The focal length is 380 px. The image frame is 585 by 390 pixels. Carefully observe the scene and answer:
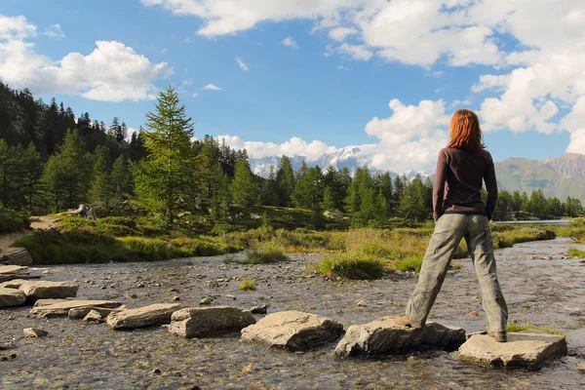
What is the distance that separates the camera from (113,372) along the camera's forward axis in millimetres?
4586

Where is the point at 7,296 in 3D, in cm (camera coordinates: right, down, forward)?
(-666, 238, 891)

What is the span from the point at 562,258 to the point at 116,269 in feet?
78.4

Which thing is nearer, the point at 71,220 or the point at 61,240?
the point at 61,240

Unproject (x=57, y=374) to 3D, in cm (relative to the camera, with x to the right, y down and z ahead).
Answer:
(-278, 212, 450)

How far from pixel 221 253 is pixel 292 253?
17.9ft

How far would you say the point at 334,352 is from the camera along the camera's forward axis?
5375mm

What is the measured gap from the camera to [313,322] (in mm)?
6152

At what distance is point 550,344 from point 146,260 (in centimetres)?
2227

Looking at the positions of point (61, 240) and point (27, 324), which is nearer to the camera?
point (27, 324)

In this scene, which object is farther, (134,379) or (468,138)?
(468,138)

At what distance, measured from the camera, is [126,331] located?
6680 mm

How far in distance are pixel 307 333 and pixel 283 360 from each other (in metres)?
0.78

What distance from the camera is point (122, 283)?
1287cm

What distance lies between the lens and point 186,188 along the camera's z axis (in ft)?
102

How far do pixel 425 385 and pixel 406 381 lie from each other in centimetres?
22

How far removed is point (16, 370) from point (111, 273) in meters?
12.0

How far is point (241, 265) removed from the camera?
63.6 ft

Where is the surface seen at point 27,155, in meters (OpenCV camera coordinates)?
(-51.36, -7.66, 74.00)

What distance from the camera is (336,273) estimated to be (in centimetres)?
1362

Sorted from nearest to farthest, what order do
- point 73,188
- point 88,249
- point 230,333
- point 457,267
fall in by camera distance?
point 230,333 < point 457,267 < point 88,249 < point 73,188

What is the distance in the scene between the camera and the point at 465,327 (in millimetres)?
6805

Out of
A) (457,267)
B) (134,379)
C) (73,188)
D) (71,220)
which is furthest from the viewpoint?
(73,188)
